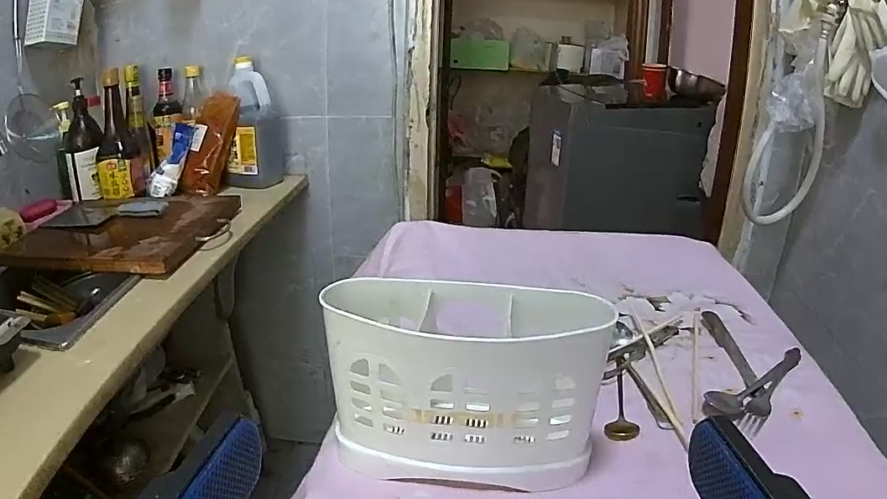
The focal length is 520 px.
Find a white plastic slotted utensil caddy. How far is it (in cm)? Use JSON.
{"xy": [457, 381], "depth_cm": 30.4}
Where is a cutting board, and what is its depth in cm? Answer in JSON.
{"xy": [131, 244], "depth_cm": 60.5}
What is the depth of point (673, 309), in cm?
59.2
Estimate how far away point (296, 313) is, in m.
1.144
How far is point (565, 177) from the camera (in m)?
1.398
